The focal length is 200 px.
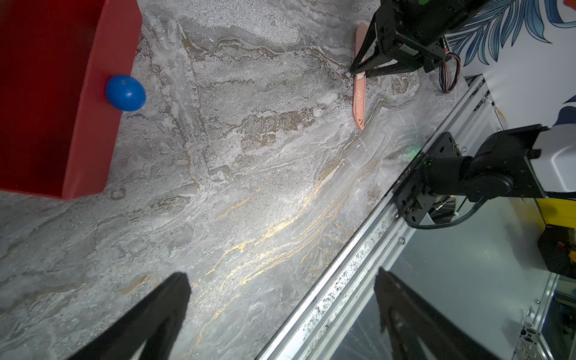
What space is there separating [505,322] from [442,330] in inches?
26.15

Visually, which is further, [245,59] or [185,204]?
[245,59]

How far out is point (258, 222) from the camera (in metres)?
0.264

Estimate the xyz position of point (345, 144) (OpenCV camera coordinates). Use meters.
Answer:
(0.098, -0.038, 0.320)

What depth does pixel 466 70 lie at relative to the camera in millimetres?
506

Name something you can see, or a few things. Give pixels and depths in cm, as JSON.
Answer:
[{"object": "open red drawer", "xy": [93, 125], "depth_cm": 16.7}]

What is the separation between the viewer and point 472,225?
0.431 meters

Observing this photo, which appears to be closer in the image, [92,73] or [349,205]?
[92,73]

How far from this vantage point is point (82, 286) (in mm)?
197

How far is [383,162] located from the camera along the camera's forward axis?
1.143 ft

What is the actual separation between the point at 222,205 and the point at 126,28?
0.190 metres

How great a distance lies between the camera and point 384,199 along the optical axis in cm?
34.6

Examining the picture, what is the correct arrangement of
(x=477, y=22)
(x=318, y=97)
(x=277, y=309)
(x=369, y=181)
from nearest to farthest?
(x=277, y=309) < (x=318, y=97) < (x=369, y=181) < (x=477, y=22)

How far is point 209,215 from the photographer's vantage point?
0.243 meters

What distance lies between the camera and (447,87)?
16.58 inches

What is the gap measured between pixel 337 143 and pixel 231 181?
0.170 metres

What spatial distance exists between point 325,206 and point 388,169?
0.141 meters

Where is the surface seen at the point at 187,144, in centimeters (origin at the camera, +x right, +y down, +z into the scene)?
(-11.3, -2.9, 23.7)
